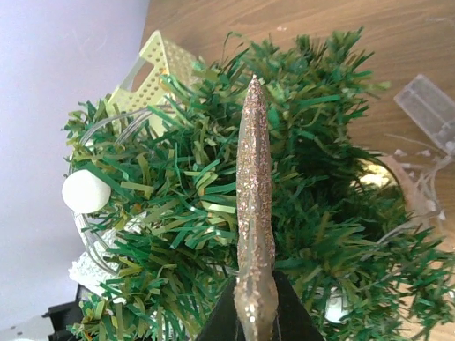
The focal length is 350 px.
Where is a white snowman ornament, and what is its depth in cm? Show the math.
Location: (86, 194)
Endpoints: (65, 179), (102, 206)
Size in the image = √((102 − 65)² + (206 − 179)²) = 46 px
True size ≈ 1.6 cm
Distance = focal length × true size ÷ size in the image = 350 × 1.6 ÷ 46 = 12.2 cm
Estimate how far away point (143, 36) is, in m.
0.82
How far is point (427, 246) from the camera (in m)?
0.16
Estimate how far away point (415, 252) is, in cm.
15.6
